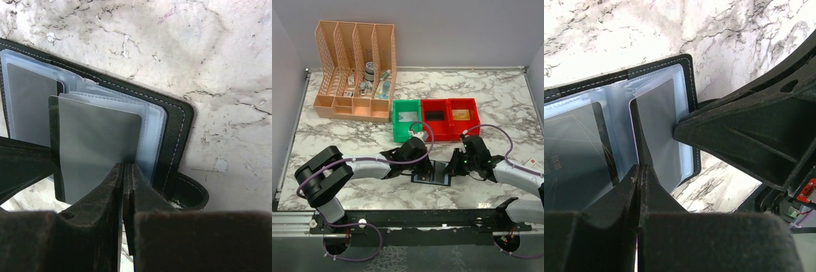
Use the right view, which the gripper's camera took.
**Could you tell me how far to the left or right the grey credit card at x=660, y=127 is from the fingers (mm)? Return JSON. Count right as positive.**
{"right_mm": 13}

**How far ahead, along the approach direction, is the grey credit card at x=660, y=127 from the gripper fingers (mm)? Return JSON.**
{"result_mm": 33}

